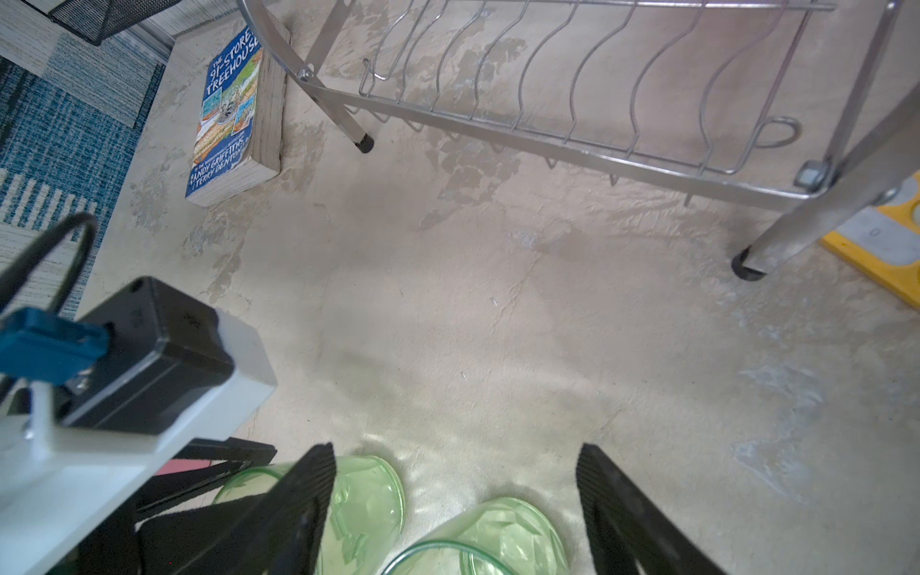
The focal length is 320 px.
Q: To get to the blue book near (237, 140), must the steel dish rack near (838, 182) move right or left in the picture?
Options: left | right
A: left
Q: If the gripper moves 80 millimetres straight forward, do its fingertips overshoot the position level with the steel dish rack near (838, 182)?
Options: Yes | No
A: Yes
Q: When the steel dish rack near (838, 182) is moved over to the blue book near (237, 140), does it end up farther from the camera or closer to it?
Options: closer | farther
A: farther
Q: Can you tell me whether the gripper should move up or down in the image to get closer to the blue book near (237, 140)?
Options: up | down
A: up
